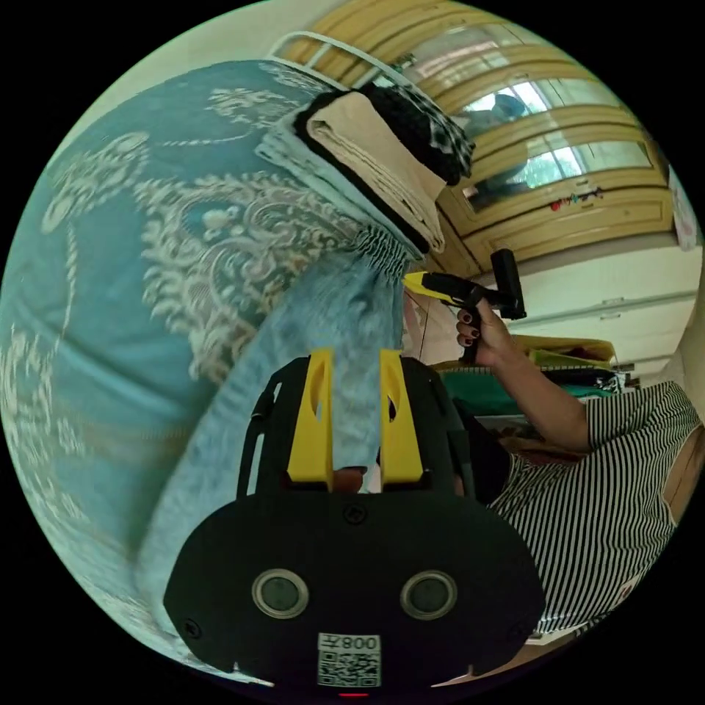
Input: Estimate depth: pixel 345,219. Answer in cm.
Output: around 41.0 cm
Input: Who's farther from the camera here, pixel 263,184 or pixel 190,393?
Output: pixel 263,184
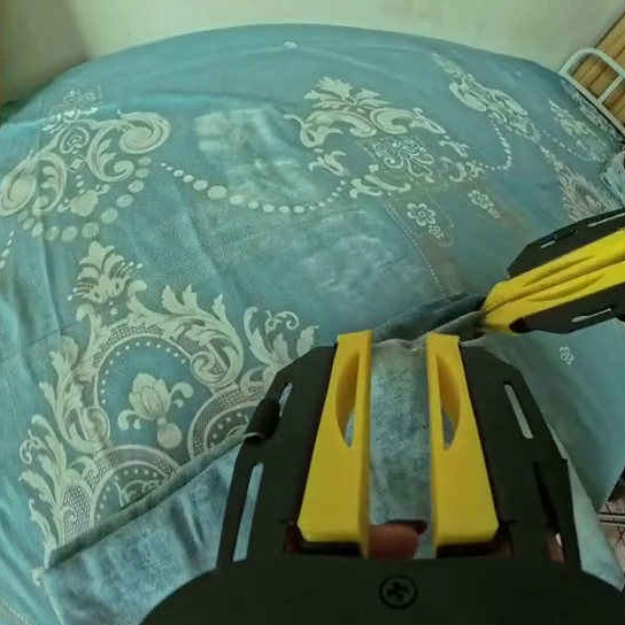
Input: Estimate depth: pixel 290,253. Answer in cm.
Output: around 38.7 cm
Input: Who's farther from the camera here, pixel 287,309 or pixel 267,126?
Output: pixel 267,126
